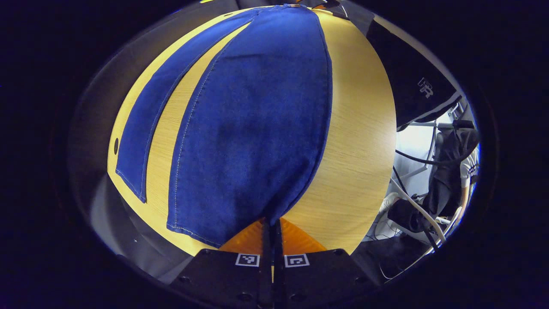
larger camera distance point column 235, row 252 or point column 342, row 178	Point column 342, row 178
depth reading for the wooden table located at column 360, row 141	134 millimetres
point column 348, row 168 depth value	133 millimetres
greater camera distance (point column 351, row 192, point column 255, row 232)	Point column 351, row 192
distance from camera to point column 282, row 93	144 millimetres
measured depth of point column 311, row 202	134 millimetres
